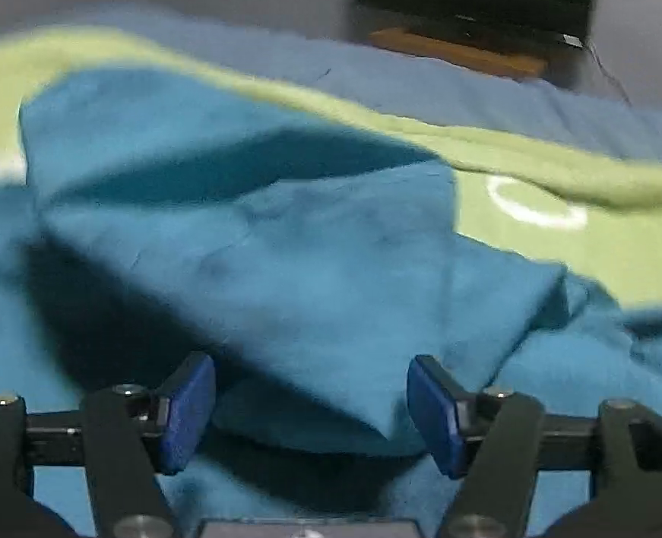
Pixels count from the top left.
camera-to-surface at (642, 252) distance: 47.3 cm
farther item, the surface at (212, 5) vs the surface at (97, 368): The surface at (212, 5)
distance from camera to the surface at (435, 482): 21.5 cm
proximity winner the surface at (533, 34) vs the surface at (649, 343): The surface at (649, 343)
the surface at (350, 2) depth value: 176.2 cm
